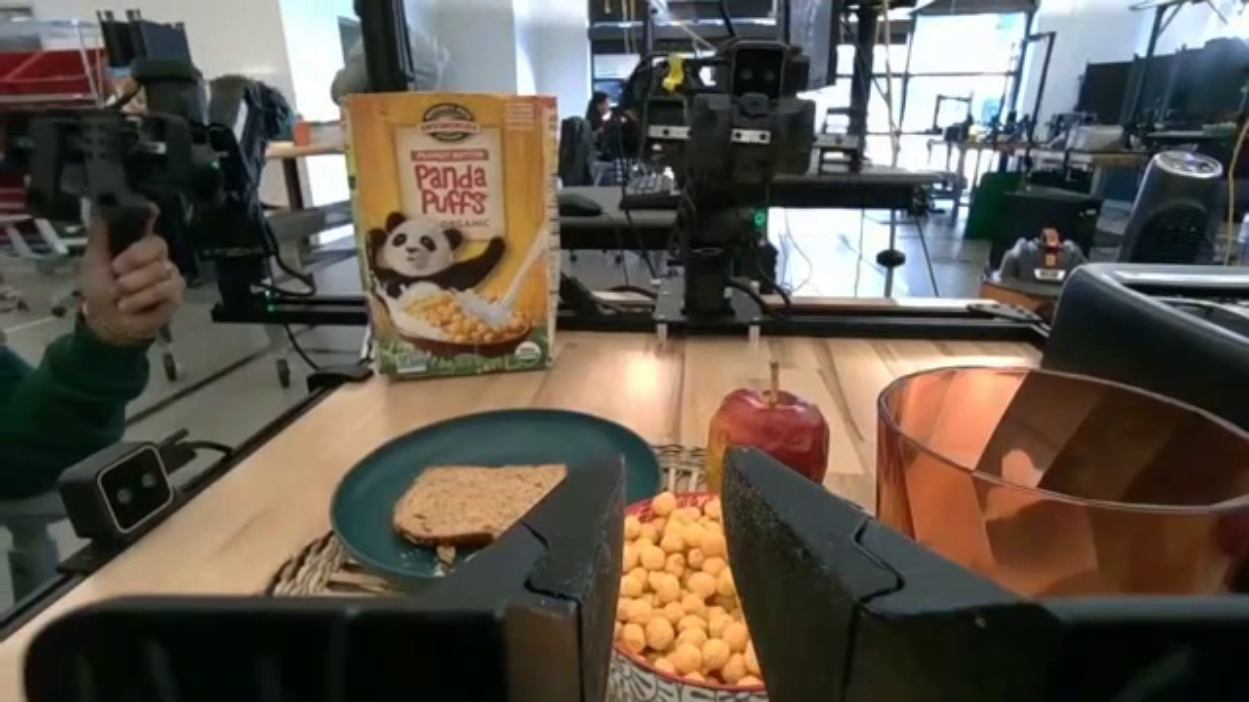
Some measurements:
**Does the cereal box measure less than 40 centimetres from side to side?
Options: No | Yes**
Yes

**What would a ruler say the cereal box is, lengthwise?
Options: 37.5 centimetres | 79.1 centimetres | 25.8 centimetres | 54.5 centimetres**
25.8 centimetres

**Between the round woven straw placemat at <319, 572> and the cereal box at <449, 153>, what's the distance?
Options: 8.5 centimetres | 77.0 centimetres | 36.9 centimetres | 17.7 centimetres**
36.9 centimetres

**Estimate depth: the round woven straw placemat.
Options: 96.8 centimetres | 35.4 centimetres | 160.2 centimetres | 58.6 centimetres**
35.4 centimetres

